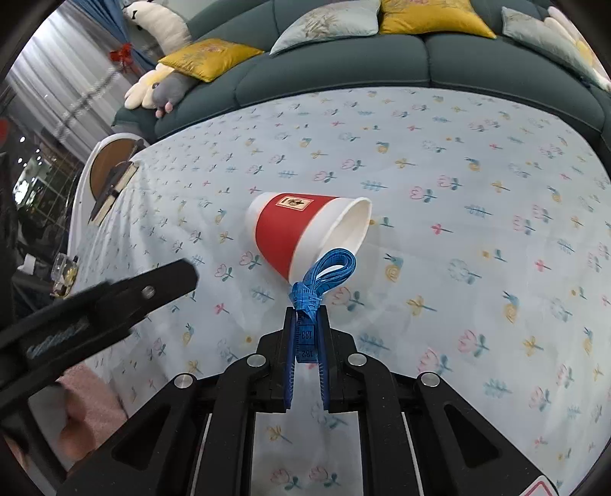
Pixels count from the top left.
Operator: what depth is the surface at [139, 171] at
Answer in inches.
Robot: 19.6 in.
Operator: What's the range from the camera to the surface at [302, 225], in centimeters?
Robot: 15.5 cm.
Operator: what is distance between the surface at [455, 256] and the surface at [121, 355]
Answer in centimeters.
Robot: 39.8 cm.
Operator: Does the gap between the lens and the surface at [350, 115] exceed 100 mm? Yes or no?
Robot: Yes.
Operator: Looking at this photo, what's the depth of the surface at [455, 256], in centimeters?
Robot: 15.2 cm.
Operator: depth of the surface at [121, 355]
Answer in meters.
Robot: 0.230 m.
